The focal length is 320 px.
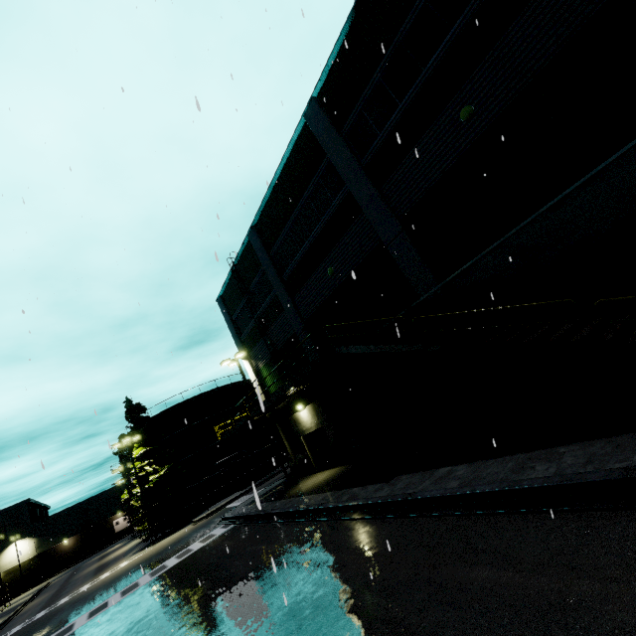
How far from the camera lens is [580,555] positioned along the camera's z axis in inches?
170

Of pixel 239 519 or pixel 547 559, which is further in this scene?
pixel 239 519

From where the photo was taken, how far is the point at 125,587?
17672 mm

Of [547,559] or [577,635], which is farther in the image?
[547,559]

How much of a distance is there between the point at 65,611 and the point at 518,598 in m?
28.7

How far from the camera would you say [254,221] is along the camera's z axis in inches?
763

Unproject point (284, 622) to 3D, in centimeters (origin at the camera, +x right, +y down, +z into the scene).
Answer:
(-67, 613, 640)

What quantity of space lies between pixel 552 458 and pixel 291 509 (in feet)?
36.4

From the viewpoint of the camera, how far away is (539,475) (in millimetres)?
6281

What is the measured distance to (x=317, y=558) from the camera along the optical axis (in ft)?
27.9

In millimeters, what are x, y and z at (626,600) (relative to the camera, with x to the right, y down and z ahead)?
(3351, 3070, 3453)

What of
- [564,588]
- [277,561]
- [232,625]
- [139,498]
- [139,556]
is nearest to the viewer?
[564,588]

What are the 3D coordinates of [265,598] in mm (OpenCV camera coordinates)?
(-1283, 6904, 7820)

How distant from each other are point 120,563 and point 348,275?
3440 cm

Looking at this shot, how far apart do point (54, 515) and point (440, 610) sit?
298 ft

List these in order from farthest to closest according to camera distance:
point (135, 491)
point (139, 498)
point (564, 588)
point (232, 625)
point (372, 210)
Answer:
point (135, 491) > point (139, 498) > point (372, 210) > point (232, 625) > point (564, 588)

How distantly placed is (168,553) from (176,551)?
1435mm

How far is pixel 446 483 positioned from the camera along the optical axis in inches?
323

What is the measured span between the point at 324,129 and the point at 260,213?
673 cm

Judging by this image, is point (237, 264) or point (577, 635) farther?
point (237, 264)

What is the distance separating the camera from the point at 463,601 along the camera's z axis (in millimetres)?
4586

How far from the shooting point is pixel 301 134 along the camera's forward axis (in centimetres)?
1507

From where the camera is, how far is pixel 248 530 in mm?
15875
